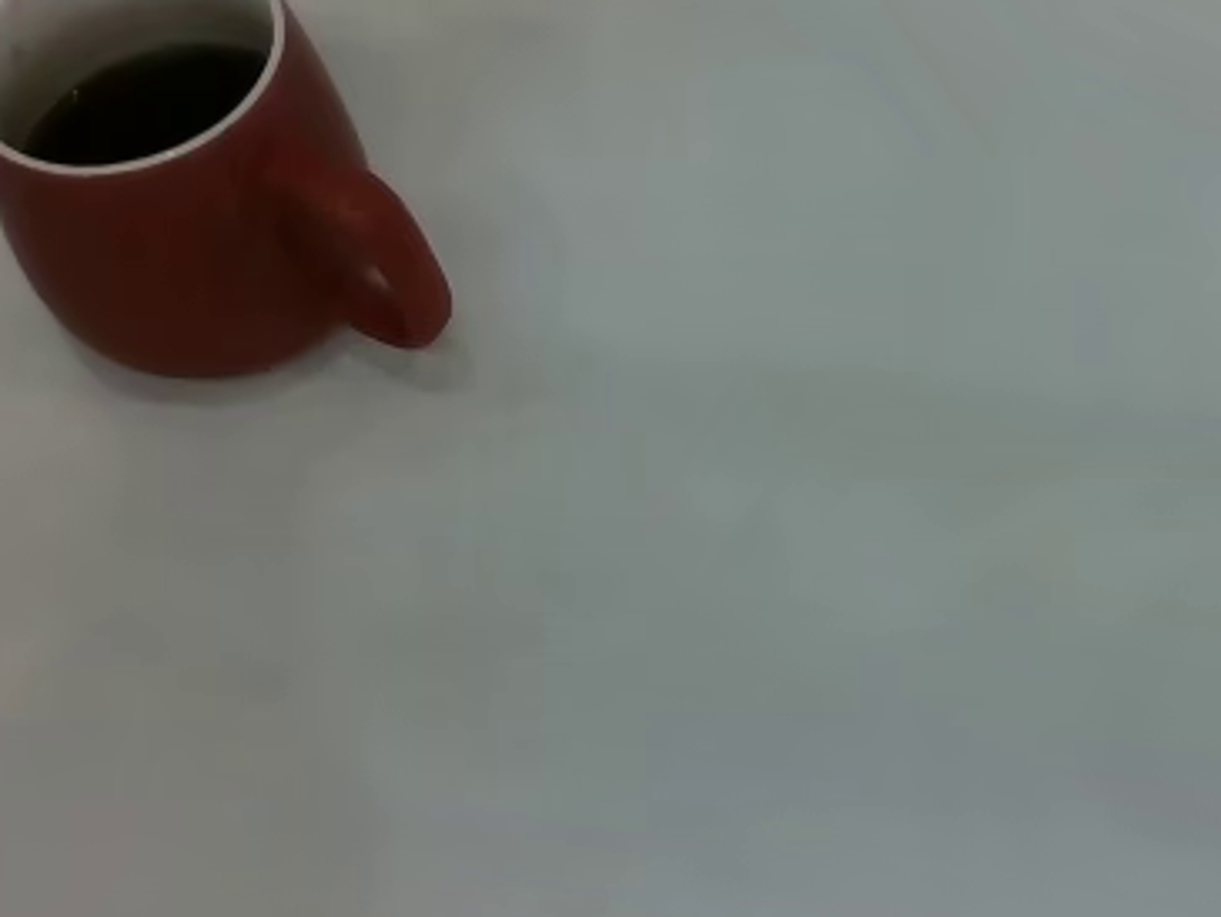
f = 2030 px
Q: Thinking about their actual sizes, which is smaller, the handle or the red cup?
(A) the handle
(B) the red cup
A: A
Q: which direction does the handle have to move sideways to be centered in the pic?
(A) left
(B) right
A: B
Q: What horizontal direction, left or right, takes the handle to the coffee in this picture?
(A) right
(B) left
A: B
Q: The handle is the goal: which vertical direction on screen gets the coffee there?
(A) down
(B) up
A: A
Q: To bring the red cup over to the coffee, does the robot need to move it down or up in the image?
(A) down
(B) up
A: B
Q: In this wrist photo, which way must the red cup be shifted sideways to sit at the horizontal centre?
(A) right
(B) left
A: A
